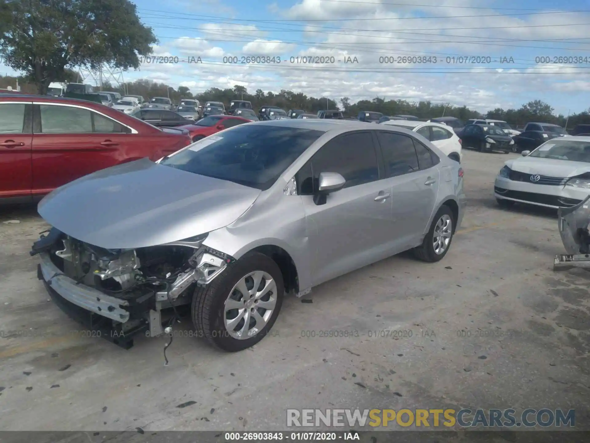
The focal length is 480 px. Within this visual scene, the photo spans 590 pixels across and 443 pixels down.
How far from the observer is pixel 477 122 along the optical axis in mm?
31219

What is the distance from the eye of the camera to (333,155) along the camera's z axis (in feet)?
14.4

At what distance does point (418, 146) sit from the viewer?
18.1 feet

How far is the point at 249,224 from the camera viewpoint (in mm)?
3488

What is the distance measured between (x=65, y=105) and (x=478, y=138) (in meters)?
22.9

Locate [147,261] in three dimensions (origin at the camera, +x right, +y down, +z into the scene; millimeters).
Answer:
(-1042, 284, 3387)

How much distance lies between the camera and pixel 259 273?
3580 mm

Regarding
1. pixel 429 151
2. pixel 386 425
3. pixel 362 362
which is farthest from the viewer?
pixel 429 151

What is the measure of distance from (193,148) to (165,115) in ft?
55.7

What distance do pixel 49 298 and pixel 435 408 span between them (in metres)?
3.41

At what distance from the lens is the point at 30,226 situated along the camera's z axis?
6.43m

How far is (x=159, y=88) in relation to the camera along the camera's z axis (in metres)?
65.6

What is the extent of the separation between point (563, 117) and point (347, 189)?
1970 inches

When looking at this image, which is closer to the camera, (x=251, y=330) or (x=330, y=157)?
(x=251, y=330)

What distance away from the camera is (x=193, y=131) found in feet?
53.3

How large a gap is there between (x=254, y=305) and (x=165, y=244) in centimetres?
87

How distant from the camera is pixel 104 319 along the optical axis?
3289 mm

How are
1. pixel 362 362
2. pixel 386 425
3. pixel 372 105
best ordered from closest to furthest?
pixel 386 425 < pixel 362 362 < pixel 372 105

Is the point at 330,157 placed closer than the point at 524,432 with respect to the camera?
No

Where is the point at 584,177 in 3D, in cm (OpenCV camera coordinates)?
(508, -77, 838)

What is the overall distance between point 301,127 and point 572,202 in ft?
19.9

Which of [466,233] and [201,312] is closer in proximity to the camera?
[201,312]

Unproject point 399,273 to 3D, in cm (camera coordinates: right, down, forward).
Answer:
(121, 59, 552)
